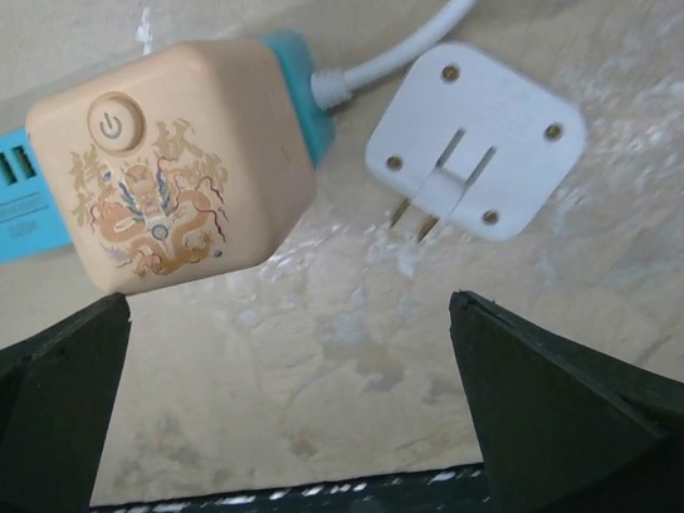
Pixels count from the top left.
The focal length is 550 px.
Question: In photo terms, if a rope tied to the white plug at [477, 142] is pulled leftwards, does the white plug move away from the centre or toward the centre?
Answer: Toward the centre

Question: Pushing the white plug from its left side in the image, would it travel toward the edge or the middle of the photo?
Answer: The edge

